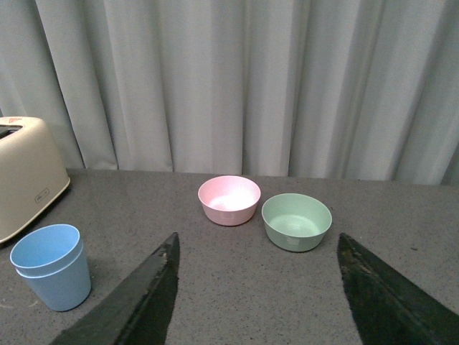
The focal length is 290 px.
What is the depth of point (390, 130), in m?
0.627
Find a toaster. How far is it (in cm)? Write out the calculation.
Position in the image: (34, 177)
Endpoints: (34, 118), (34, 218)
Size in the image = 218 - 118 = 100 px
True size ≈ 19.4 cm
Depth = focal length · true size / size in the image = 290 · 19.4 / 100 = 56.3 cm
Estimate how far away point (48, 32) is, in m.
0.527
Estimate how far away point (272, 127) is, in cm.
63.7
